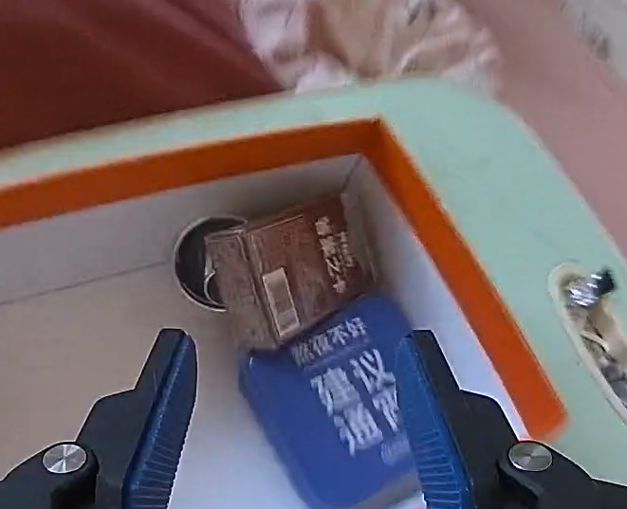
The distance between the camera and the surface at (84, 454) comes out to 3.0 inches.
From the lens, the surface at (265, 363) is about 8.6 inches away.
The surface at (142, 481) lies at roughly 3.0 inches from the camera.
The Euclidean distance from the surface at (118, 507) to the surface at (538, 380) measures 6.6 inches.
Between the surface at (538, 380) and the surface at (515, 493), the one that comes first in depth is the surface at (515, 493).
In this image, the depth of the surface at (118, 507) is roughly 2.8 inches.
